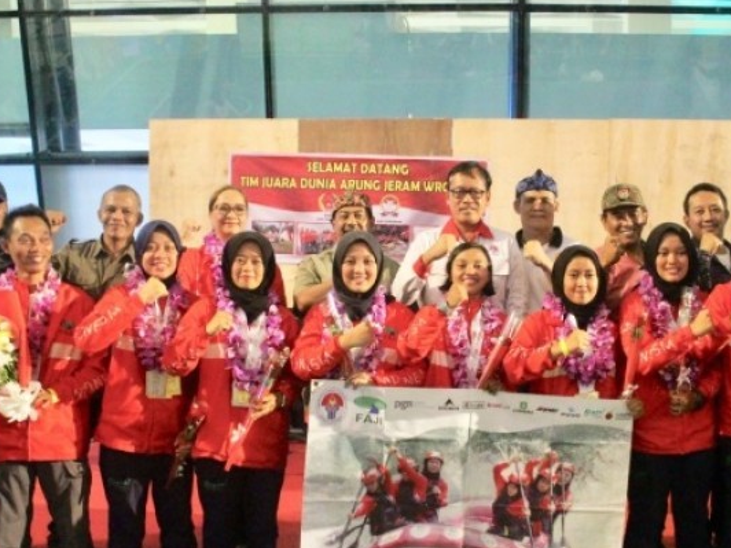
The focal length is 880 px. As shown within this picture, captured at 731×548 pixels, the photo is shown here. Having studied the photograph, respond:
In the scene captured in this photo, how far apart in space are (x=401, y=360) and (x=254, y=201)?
2.62m

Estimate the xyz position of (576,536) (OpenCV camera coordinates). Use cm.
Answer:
(88, 109, 356)

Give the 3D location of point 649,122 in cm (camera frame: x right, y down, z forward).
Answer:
(192, -102, 583)

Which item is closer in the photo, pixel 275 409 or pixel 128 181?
pixel 275 409

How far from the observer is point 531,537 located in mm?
3585

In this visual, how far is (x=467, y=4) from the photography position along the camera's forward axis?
6.79 meters

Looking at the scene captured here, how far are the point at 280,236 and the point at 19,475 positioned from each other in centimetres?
259

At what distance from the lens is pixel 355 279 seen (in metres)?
3.63

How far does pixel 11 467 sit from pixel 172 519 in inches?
27.6

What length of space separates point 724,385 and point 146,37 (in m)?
5.44

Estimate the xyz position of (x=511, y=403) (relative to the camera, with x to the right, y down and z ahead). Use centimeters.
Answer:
(61, 53, 358)

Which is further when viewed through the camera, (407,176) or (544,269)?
(407,176)

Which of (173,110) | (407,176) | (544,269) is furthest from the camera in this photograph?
(173,110)

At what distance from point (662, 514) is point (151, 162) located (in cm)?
416

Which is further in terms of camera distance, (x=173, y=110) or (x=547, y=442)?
(x=173, y=110)

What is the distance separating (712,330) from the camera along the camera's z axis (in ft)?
11.2

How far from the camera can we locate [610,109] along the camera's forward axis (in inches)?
272

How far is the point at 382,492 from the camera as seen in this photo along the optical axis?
12.0 ft

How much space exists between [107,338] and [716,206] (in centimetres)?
285

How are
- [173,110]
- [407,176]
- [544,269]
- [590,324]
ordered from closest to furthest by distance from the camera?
1. [590,324]
2. [544,269]
3. [407,176]
4. [173,110]

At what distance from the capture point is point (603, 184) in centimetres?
587

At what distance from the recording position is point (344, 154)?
19.6 feet

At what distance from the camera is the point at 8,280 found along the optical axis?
386 cm
